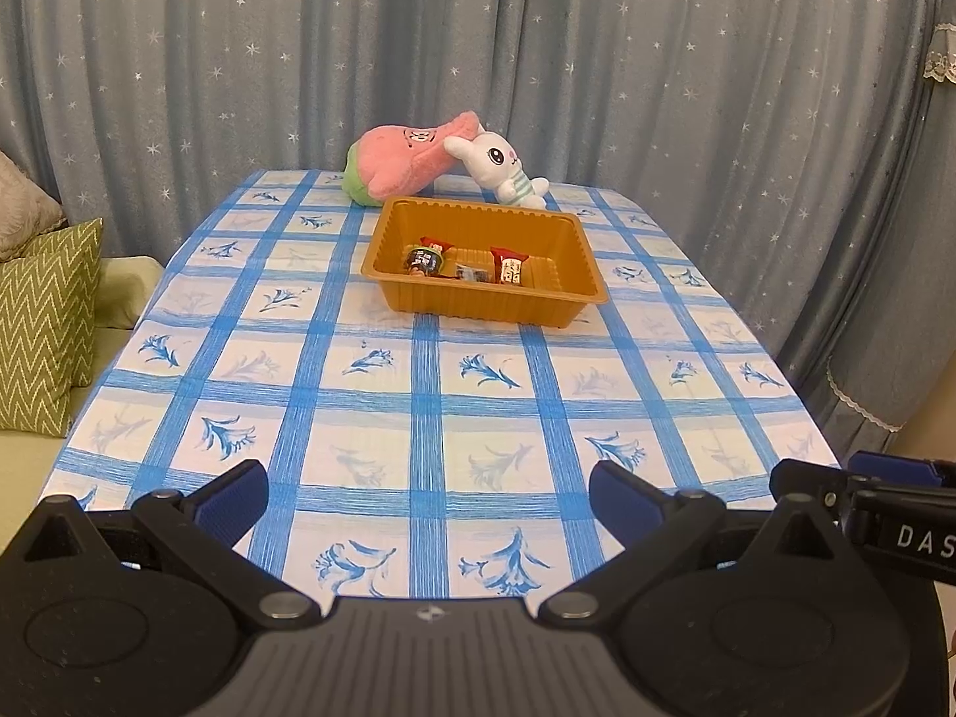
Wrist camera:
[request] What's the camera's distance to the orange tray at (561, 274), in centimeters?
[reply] 65.5
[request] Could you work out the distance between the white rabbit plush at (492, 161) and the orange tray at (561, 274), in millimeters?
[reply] 227
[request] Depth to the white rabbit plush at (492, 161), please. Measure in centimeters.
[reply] 74.0
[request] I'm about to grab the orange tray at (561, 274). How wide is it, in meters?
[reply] 0.275
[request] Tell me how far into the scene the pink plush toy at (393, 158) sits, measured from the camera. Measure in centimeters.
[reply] 74.8
